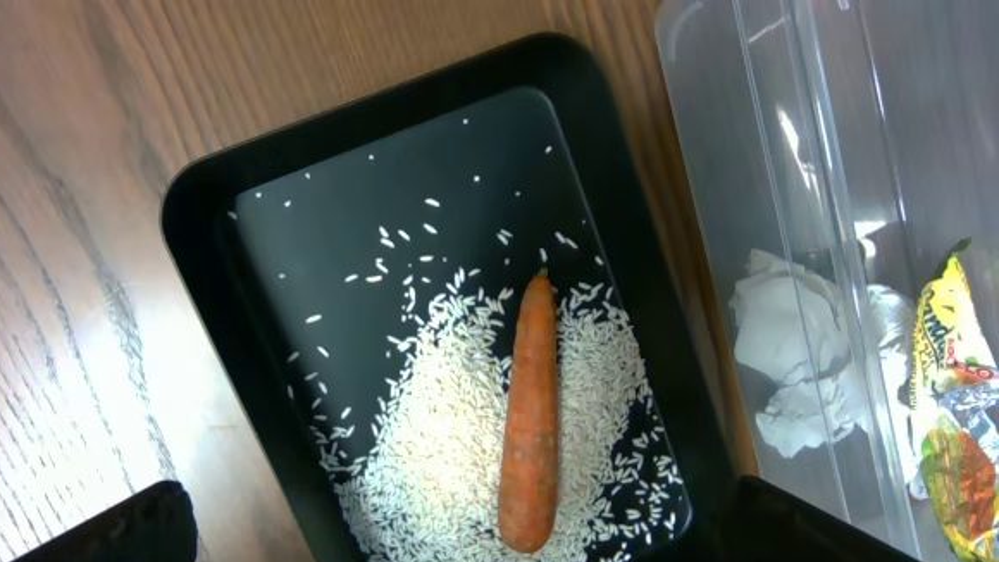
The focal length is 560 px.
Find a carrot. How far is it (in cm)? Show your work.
Location: (529, 414)
Endpoints: (523, 552), (546, 272)
Apparent span = √((546 - 523)² + (552 - 272)²) = 281 px
Physical span ≈ 13.1 cm
Distance from the camera = focal length × physical span / apparent span = 560 × 13.1 / 281 = 26.1 cm
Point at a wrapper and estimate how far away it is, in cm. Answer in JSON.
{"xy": [951, 405], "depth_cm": 26.3}
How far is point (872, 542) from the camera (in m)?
0.069
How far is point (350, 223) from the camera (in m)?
0.258
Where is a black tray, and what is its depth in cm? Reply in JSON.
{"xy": [193, 206], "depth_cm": 23.1}
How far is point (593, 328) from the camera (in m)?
0.279
